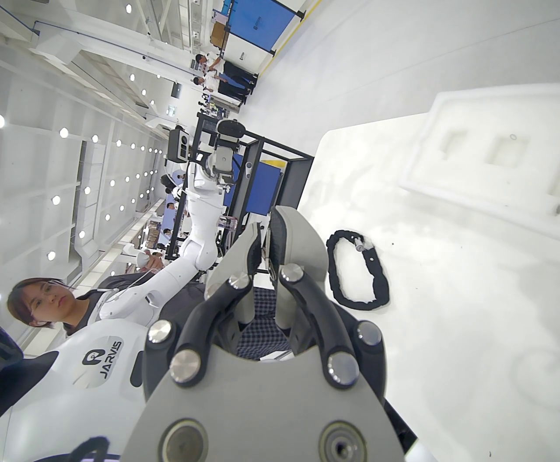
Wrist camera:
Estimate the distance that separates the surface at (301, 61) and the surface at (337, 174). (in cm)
362.2
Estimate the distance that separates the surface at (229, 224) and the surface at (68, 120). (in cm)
579.6
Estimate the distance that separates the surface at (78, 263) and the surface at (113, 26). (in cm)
562.4
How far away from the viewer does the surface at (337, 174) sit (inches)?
28.4
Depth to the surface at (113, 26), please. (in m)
3.715
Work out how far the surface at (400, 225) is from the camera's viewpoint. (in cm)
46.8
